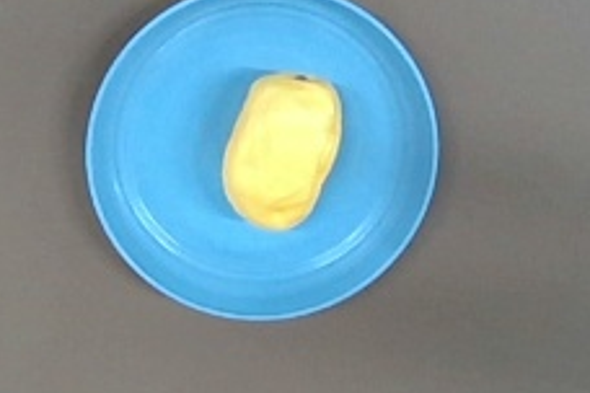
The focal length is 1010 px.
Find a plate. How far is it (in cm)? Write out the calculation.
Pixel: (172, 94)
Edge pixels: (86, 151), (438, 151)
Apparent size = 438 − 86 = 352 px
Physical size ≈ 19.9 cm
Depth = focal length × physical size ÷ apparent size = 1010 × 19.9 ÷ 352 = 57.1 cm
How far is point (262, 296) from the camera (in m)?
0.593
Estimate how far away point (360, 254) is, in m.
0.587
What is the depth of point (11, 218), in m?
0.591
